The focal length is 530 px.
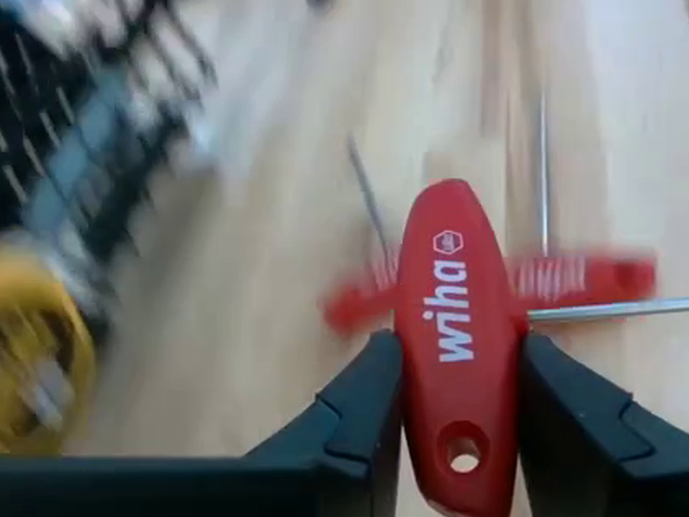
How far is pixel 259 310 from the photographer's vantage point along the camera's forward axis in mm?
284

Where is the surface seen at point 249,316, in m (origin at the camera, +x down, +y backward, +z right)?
(0.031, -0.286, -0.049)

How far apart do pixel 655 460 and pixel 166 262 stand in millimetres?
335

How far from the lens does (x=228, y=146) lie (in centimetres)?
39.4

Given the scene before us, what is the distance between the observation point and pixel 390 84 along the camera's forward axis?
1.092 ft

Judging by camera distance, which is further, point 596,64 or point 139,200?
point 139,200

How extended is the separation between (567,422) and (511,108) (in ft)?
0.748

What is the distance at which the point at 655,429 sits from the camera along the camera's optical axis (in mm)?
61

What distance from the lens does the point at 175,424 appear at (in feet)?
0.892

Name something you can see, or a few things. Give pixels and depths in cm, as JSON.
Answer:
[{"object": "red T-handle driver", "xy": [455, 337], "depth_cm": 9.9}]

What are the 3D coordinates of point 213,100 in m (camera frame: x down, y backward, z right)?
(-0.128, -0.446, -0.104)

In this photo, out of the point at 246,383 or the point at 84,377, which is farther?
the point at 246,383

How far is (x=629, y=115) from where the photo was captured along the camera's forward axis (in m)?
0.225

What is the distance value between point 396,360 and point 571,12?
0.888ft

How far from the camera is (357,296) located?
9.13 inches

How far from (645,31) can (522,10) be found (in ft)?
0.262

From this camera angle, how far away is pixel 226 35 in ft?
1.662

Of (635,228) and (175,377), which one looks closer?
(635,228)
